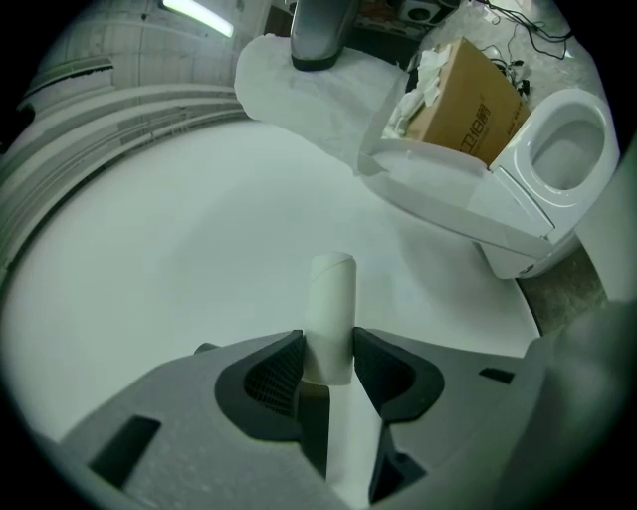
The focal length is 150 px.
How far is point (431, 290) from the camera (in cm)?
23.9
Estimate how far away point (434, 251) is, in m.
0.295
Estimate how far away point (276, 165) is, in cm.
46.9
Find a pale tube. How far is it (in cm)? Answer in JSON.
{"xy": [332, 300], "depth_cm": 11.5}
